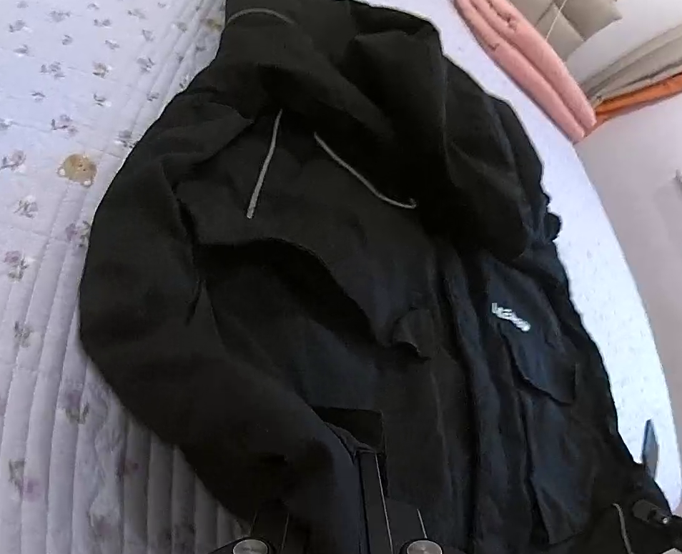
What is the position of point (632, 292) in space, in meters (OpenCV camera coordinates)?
(0.951, 0.018, 1.224)

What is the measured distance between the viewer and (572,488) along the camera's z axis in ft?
1.159

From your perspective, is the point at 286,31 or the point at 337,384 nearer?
the point at 337,384

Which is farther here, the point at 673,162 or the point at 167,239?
the point at 673,162

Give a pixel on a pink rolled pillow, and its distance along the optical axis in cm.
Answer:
[523, 53], 134.7 cm

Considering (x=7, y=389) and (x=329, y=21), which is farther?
(x=329, y=21)

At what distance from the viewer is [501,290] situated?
435 millimetres

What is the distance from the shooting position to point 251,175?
27.4 centimetres

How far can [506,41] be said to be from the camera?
1.330m

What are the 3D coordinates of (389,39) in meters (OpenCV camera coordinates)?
(0.039, -0.203, 0.335)

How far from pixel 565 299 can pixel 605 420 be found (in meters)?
0.164

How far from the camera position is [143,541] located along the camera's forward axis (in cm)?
15.5

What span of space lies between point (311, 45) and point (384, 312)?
0.211m

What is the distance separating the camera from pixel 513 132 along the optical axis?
1.507 feet

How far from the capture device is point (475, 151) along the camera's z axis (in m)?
0.360

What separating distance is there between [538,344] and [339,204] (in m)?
0.274

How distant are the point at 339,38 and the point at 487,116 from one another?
157 mm

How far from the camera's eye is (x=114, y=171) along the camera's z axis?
0.233m
